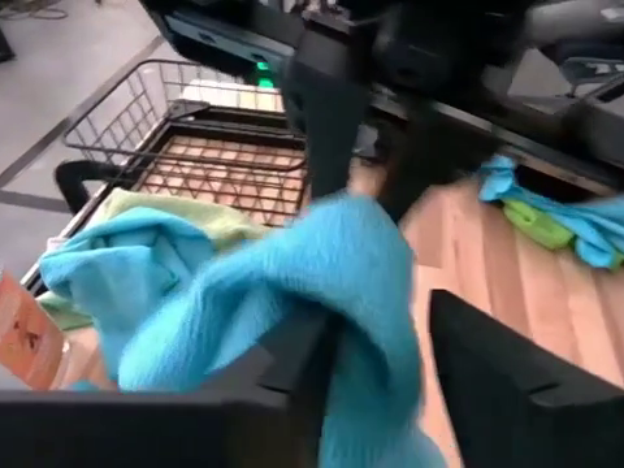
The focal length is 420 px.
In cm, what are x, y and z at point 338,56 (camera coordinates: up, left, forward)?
(5.6, -0.9, 13.3)

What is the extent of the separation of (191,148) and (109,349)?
35.9 centimetres

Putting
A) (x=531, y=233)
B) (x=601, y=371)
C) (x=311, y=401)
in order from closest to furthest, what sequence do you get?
(x=311, y=401), (x=601, y=371), (x=531, y=233)

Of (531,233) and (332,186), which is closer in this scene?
(332,186)

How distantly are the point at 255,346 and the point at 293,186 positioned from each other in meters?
0.558

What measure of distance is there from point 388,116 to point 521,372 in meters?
0.108

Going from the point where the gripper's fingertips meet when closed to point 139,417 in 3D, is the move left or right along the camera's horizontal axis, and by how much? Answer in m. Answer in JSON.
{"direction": "left", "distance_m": 0.034}

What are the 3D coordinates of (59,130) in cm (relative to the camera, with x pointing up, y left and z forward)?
(54.2, 132.0, 232.0)

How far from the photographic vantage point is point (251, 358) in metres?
0.069

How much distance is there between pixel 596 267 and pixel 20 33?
3.884 meters

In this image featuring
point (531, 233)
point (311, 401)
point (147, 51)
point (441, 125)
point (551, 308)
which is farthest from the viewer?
point (147, 51)

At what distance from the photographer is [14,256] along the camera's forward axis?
168.4 cm

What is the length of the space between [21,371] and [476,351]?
0.421 m

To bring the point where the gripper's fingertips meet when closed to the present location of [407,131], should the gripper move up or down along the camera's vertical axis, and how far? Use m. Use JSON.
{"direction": "up", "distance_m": 0.054}

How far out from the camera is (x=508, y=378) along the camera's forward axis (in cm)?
6.3

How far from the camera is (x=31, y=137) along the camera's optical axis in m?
2.281

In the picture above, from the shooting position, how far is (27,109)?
97.33 inches

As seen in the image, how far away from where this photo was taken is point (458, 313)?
0.086m

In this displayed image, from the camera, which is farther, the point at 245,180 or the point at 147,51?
the point at 147,51

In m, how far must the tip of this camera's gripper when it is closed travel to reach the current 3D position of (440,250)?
0.451

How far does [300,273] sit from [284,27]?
0.302 feet

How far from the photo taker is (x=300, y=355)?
0.226ft

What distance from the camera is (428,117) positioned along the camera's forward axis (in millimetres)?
134

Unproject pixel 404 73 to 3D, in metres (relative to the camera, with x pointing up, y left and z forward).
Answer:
(0.052, -0.030, 0.133)

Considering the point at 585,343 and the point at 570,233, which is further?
the point at 570,233

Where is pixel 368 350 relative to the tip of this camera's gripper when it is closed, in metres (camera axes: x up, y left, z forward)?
(-0.009, 0.006, -0.005)

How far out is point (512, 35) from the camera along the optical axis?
0.128 m
